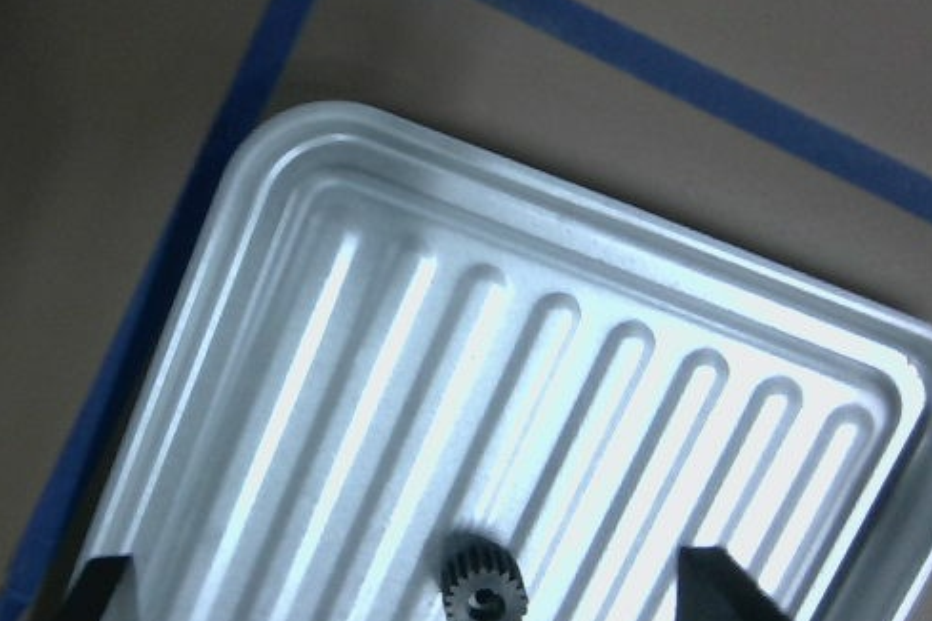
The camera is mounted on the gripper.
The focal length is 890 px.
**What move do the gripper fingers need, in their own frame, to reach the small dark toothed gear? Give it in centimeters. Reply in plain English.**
About 2.4 cm right, 3.0 cm down and 5.8 cm forward.

